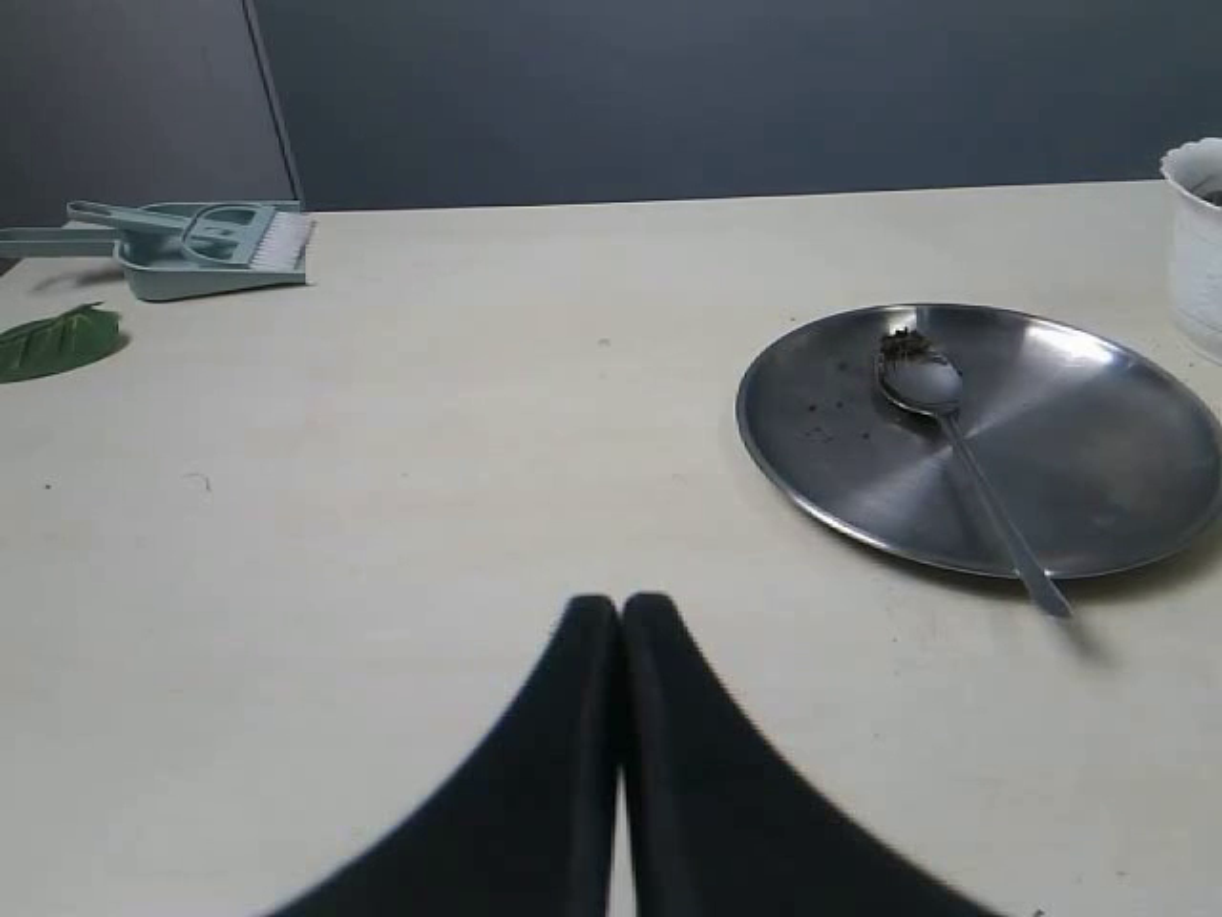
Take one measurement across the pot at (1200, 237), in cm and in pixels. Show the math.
True size: about 9.9 cm
Edge pixels: (1190, 142), (1190, 339)
Size in the image = 339 - 142 = 197 px
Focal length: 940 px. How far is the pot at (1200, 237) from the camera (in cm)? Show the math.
Depth = focal length * true size / size in the image = 940 * 9.9 / 197 = 47.2 cm
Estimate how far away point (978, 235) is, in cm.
60.1
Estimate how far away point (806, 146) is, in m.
0.957
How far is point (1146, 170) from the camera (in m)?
0.948
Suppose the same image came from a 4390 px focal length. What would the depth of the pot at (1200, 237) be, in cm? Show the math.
Depth = focal length * true size / size in the image = 4390 * 9.9 / 197 = 220.6 cm
